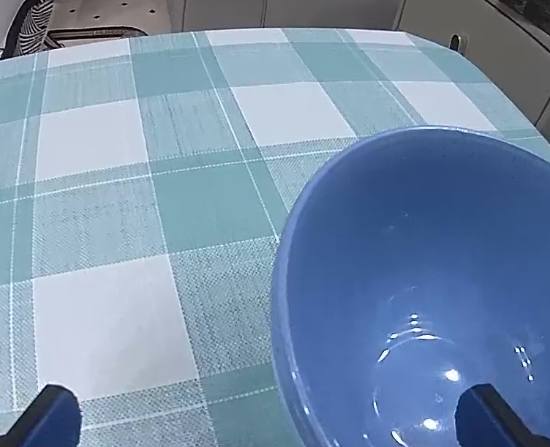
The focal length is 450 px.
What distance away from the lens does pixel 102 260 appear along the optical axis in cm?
23.0

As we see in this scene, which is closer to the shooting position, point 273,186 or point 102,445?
point 102,445

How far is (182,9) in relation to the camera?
89.8 cm

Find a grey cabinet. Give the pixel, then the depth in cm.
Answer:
(529, 64), 52.7 cm

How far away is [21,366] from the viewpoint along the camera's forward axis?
183mm

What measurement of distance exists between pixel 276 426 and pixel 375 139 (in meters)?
0.128

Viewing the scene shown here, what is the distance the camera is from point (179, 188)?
0.270 metres

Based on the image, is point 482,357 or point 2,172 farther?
point 2,172

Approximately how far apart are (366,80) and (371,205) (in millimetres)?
254

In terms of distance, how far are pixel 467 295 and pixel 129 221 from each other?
0.609 feet

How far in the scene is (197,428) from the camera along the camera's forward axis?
0.589 feet

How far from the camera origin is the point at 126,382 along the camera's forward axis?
18.8 cm

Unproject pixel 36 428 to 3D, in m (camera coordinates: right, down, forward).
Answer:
(-0.053, 0.044, 0.081)

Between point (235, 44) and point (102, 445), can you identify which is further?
point (235, 44)

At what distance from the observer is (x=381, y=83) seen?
1.272 feet

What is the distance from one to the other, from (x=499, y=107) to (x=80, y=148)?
380mm

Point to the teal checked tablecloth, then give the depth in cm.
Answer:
[53,225], 24.1 cm

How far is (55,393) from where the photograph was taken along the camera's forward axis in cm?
9.5

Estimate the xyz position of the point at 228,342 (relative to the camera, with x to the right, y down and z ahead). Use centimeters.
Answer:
(-2.2, 5.7, 20.9)
